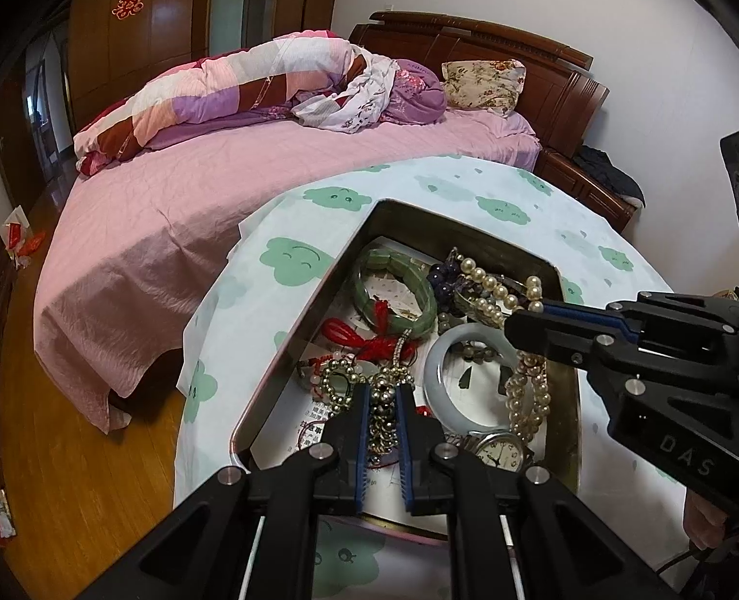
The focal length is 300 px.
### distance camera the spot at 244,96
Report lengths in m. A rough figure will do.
0.73m

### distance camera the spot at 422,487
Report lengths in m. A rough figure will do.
0.07m

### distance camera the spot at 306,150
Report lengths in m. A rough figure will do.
0.71m

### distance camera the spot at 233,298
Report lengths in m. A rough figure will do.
0.19m

